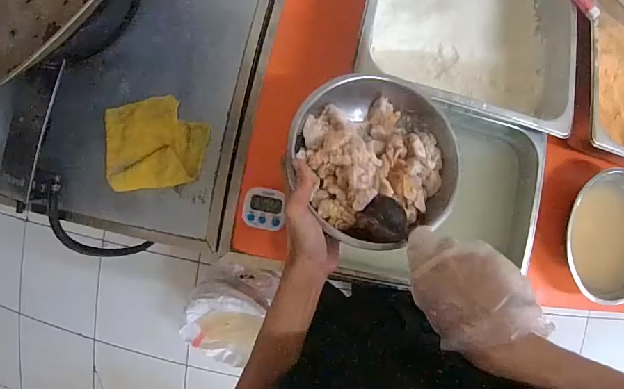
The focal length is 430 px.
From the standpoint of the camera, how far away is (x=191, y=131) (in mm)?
657

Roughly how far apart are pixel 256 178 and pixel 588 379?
0.519 m

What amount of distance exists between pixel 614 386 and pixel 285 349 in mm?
333

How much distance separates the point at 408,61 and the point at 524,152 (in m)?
0.229

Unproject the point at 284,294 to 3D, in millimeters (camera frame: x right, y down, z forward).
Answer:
(-28, 101, 427)

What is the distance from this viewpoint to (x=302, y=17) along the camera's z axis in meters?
0.669

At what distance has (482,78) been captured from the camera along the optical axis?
0.656 meters

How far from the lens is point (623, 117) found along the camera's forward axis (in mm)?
655

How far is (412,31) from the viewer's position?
2.119 ft

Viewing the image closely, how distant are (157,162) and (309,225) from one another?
0.319 m

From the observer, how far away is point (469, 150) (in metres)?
0.614

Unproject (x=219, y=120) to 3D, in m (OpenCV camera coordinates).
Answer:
(-0.149, -0.118, 0.665)

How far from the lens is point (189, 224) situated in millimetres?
645

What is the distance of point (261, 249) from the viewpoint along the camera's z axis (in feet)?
2.078

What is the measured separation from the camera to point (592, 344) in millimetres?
1471

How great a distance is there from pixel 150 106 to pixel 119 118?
58 mm

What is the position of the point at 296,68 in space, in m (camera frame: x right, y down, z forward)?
(-0.026, -0.200, 0.661)
